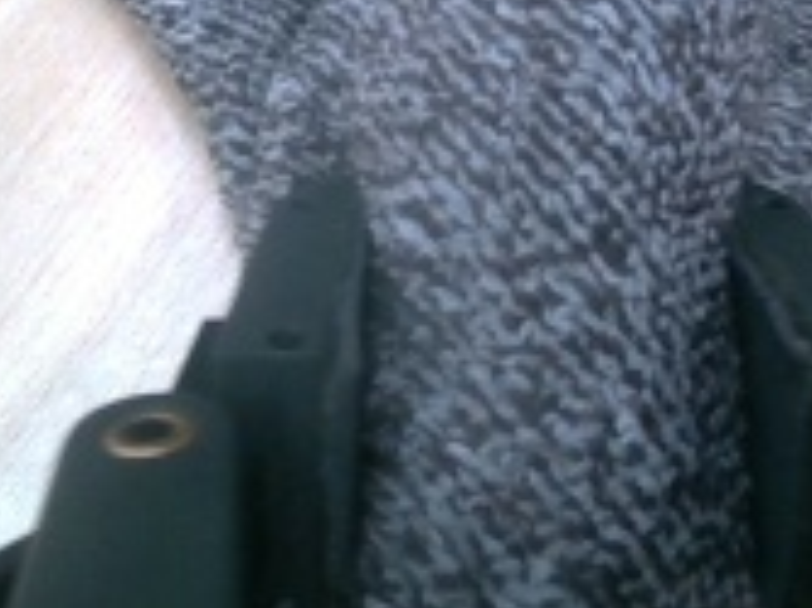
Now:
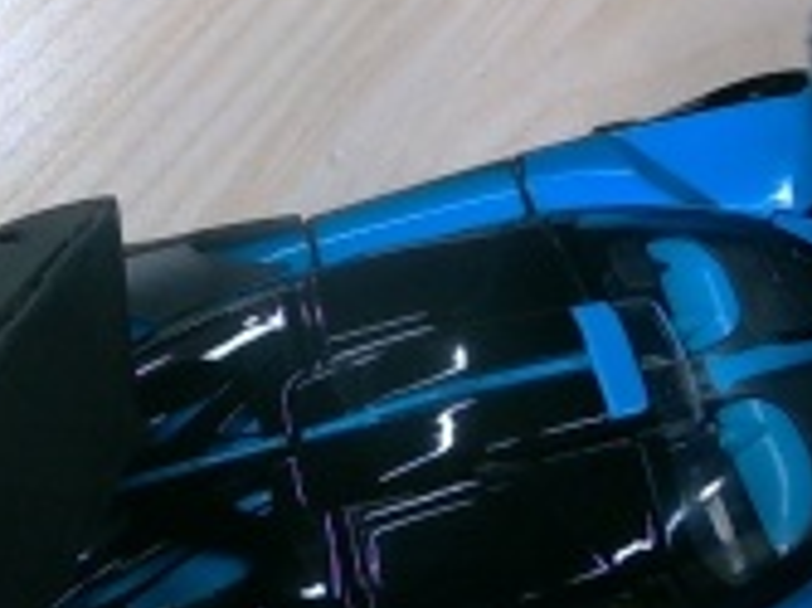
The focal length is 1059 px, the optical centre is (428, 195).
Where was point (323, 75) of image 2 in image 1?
out of view
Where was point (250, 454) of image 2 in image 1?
out of view
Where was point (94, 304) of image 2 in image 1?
on the gripper
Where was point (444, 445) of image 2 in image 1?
out of view
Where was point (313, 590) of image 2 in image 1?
out of view
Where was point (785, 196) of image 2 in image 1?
out of view
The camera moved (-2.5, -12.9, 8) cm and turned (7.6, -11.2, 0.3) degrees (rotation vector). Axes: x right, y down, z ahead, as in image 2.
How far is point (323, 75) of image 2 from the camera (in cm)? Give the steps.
Match in image 1: out of view, so can't triangulate
Estimated depth ≈ 16.2 cm
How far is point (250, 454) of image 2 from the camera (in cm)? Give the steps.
Match in image 1: out of view, so can't triangulate
Estimated depth ≈ 8.7 cm
